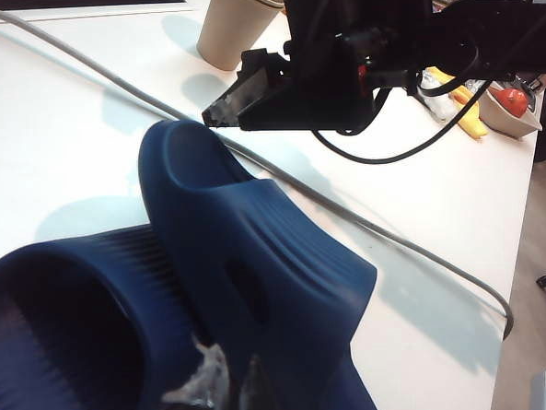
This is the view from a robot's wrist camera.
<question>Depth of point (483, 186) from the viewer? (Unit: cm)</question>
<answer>I'd estimate 69.6 cm.</answer>
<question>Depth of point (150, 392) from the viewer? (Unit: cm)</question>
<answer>I'd estimate 18.6 cm.</answer>
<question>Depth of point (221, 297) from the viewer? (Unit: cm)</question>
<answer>I'd estimate 21.1 cm.</answer>
